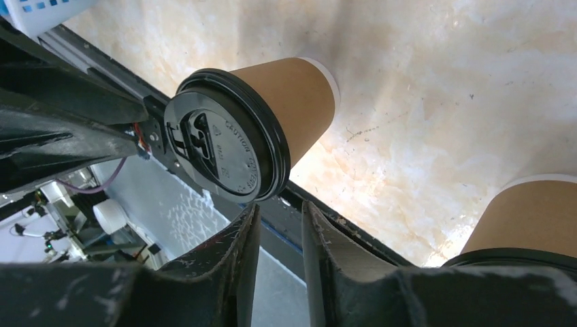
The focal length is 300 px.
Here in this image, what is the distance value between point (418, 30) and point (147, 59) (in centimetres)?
33.3

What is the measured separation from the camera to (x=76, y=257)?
2.552 m

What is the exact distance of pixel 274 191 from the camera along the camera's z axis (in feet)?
0.585

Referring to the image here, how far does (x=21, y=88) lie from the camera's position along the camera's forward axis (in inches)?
6.78

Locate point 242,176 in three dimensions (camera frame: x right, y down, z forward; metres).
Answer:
(-0.028, 0.007, 0.176)

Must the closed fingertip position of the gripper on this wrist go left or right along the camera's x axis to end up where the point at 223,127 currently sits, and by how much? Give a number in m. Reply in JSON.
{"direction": "left", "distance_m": 0.032}

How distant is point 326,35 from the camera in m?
0.208

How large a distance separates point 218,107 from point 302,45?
4.10 inches

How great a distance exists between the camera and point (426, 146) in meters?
0.203

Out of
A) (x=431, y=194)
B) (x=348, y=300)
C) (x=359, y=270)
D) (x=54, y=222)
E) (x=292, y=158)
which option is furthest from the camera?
(x=54, y=222)

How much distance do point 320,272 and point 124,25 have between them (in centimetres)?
41.4

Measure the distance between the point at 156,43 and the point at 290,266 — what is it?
0.326m

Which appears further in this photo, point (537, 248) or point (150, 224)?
point (150, 224)

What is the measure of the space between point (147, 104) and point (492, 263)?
444 millimetres

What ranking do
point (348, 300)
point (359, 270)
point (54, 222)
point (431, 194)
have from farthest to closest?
point (54, 222) > point (431, 194) > point (359, 270) > point (348, 300)

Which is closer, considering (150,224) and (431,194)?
(431,194)

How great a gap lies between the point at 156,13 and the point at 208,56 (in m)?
0.085

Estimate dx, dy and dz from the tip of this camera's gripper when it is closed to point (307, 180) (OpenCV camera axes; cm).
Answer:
(2.3, -0.5, 15.1)

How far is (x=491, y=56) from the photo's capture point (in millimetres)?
156

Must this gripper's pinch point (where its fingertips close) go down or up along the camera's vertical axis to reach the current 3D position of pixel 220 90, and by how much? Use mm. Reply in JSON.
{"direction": "up", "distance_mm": 61}

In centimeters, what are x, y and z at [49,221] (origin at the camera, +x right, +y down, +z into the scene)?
(-263.1, 61.7, 319.3)

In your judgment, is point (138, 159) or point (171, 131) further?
point (138, 159)

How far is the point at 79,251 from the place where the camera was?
2.548 metres

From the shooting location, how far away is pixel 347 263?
7.4 cm

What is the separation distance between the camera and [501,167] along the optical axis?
0.591 feet

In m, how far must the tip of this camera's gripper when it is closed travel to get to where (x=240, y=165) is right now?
0.039

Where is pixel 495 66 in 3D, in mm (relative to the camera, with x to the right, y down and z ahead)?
(111, -53, 157)
